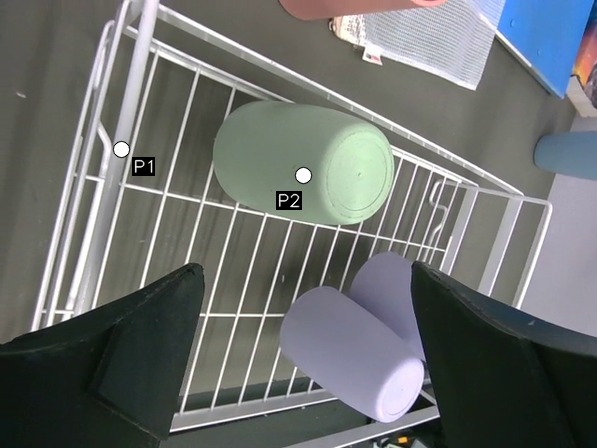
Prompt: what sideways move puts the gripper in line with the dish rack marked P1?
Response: In the left-right direction, the dish rack marked P1 is displaced from the claw by 67 mm left.

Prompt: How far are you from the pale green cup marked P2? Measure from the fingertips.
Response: Right now, the pale green cup marked P2 is 52 mm from the gripper tips.

